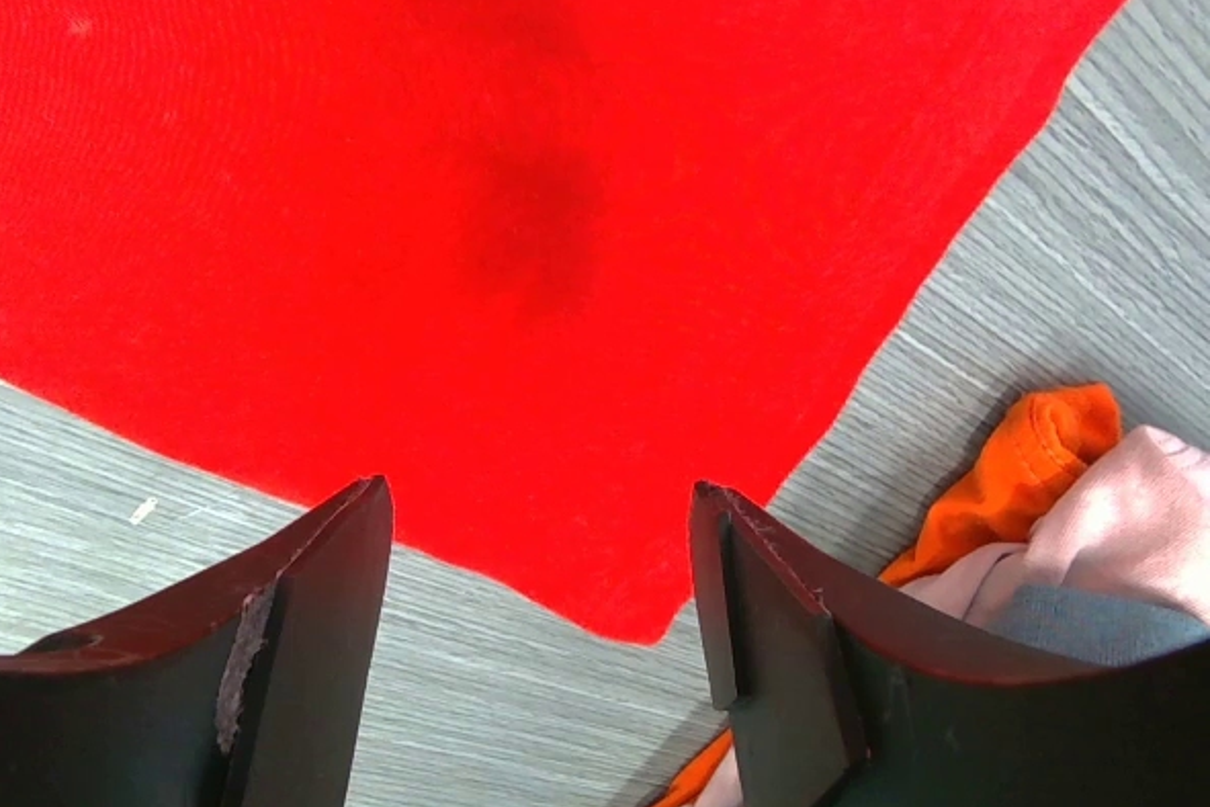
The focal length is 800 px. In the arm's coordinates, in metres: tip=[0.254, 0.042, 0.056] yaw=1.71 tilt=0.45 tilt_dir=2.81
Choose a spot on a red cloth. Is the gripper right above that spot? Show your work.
Red cloth: at (535, 216)
Spot straight below the gripper: (505, 395)
Error right in the image ≈ 0.007 m
Error up in the image ≈ 0.042 m
Image right, in the arm's axes = (cos(yaw), sin(yaw)) = (cos(1.71), sin(1.71)) = (-0.139, 0.990)
Image up, in the arm's axes = (-sin(yaw), cos(yaw)) = (-0.990, -0.139)
Move = error right * image right + error up * image up = 0.007 * (-0.139, 0.990) + 0.042 * (-0.990, -0.139) = (-0.043, 0.001) m
Goal = tip + move = (0.254, 0.042) + (-0.043, 0.001) = (0.211, 0.043) m
Length of the move = sqrt((-0.043)^2 + 0.001^2) = 0.043 m
Lined up (within 0.02 m)? 0.043 >= 0.02, so no
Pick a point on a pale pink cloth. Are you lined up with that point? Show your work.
Pale pink cloth: at (1125, 533)
Spot straight below the gripper: (505, 395)
Error right in the image ≈ 0.144 m
Error up in the image ≈ -0.030 m
Image right, in the arm's axes = (cos(yaw), sin(yaw)) = (cos(1.71), sin(1.71)) = (-0.139, 0.990)
Image up, in the arm's axes = (-sin(yaw), cos(yaw)) = (-0.990, -0.139)
Move = error right * image right + error up * image up = 0.144 * (-0.139, 0.990) + (-0.030) * (-0.990, -0.139) = (0.010, 0.147) m
Goal = tip + move = (0.254, 0.042) + (0.010, 0.147) = (0.264, 0.189) m
Length of the move = sqrt(0.010^2 + 0.147^2) = 0.147 m
Lined up (within 0.02 m)? 0.147 >= 0.02, so no
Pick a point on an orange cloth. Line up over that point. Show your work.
Orange cloth: at (1053, 435)
Spot straight below the gripper: (505, 395)
Error right in the image ≈ 0.138 m
Error up in the image ≈ -0.014 m
Image right, in the arm's axes = (cos(yaw), sin(yaw)) = (cos(1.71), sin(1.71)) = (-0.139, 0.990)
Image up, in the arm's axes = (-sin(yaw), cos(yaw)) = (-0.990, -0.139)
Move = error right * image right + error up * image up = 0.138 * (-0.139, 0.990) + (-0.014) * (-0.990, -0.139) = (-0.005, 0.139) m
Goal = tip + move = (0.254, 0.042) + (-0.005, 0.139) = (0.249, 0.181) m
Length of the move = sqrt((-0.005)^2 + 0.139^2) = 0.139 m
Lined up to begin with (within 0.02 m)? 0.139 >= 0.02, so no
